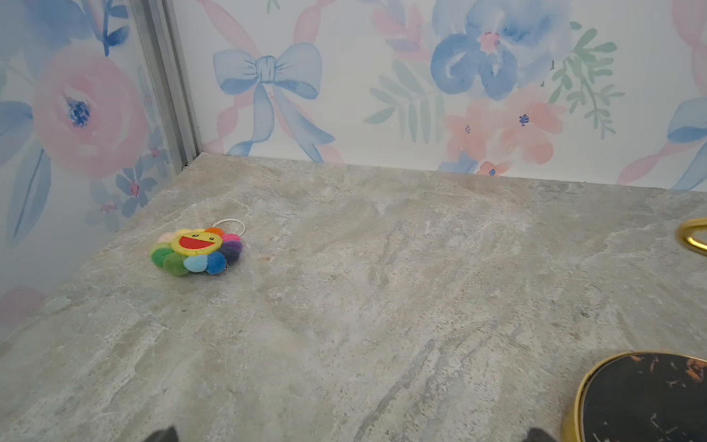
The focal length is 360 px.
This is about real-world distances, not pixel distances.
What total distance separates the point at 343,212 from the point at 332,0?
0.759 ft

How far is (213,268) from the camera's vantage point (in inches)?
11.06

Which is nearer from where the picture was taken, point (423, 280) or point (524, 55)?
point (423, 280)

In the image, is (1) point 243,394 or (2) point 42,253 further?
(2) point 42,253

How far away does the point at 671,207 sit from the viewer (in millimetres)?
409

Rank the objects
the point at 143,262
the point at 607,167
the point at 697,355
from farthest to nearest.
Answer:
the point at 607,167 → the point at 143,262 → the point at 697,355

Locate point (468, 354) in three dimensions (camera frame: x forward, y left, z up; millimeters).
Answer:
(238, -78, -86)

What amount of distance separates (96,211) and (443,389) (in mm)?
387

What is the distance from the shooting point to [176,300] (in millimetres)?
270

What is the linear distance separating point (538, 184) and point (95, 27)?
1.692 ft

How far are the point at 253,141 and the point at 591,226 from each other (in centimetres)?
43.1

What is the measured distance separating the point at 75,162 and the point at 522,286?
1.423 feet

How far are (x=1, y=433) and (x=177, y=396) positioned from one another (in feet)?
0.30

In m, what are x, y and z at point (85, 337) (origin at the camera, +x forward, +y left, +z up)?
(0.238, 0.185, -0.076)

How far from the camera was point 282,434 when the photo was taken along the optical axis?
7.52 inches

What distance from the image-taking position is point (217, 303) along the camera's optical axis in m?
0.27

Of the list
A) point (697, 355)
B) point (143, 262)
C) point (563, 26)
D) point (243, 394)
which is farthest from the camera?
point (563, 26)

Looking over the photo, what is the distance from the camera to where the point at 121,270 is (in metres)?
0.29

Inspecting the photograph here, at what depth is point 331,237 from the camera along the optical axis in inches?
13.48

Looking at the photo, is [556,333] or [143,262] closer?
[556,333]

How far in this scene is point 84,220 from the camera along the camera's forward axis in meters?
0.37

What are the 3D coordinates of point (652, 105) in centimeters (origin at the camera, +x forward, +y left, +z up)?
(43.6, -35.5, 12.7)

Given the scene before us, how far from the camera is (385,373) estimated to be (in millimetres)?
224
